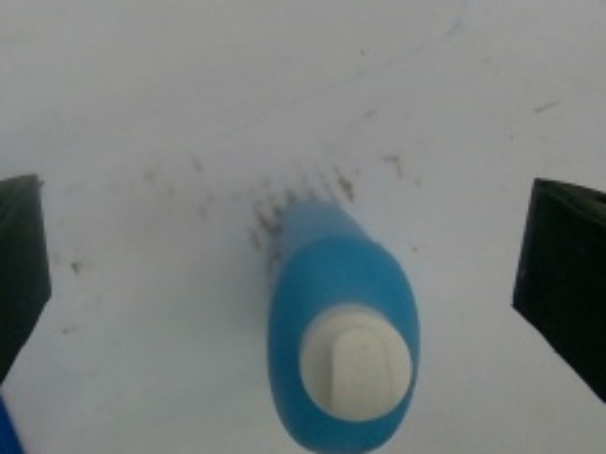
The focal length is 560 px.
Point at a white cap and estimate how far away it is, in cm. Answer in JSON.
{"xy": [354, 352], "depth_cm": 15.8}
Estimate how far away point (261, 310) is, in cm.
35.5
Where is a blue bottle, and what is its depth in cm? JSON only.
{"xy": [344, 310], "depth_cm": 16.8}
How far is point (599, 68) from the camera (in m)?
0.340
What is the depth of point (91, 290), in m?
0.363
